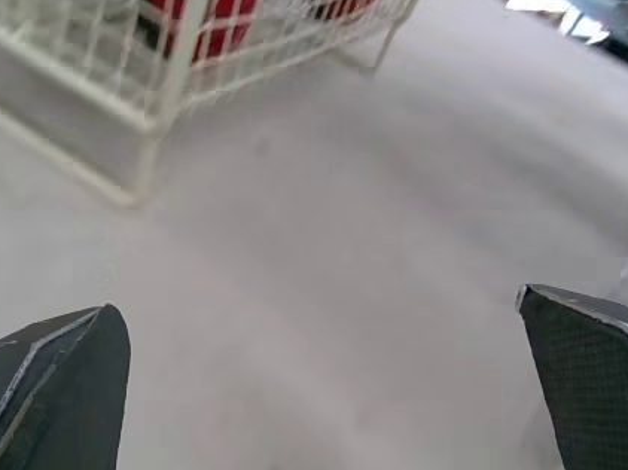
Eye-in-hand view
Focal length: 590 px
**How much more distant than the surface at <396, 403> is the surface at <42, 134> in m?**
roughly 0.044 metres

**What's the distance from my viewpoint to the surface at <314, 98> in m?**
roughly 0.331 metres

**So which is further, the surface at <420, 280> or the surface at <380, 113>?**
the surface at <380, 113>

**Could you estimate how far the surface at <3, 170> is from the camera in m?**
roughly 0.187 metres

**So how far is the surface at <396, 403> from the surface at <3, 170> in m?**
roughly 0.145 metres

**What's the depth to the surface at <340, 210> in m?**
roughly 0.244 metres

